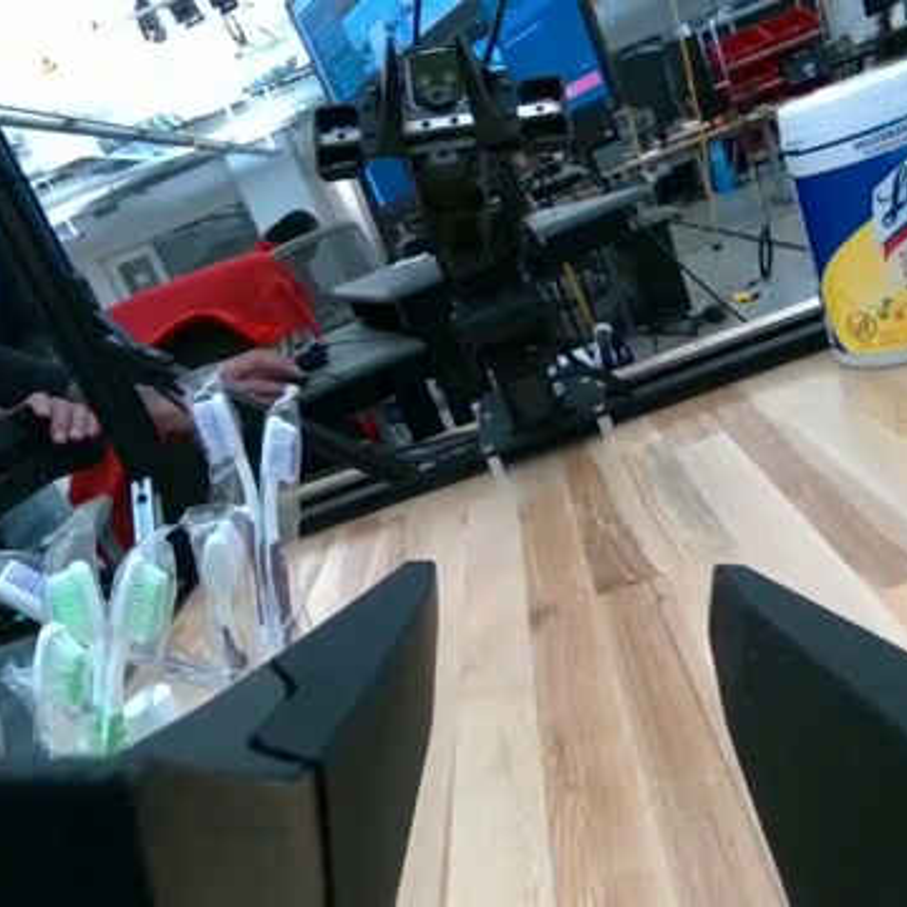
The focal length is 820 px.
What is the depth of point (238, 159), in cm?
518.5
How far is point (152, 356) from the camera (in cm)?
73.8
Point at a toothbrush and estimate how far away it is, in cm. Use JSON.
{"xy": [74, 583], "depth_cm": 30.1}
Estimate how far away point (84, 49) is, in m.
4.79
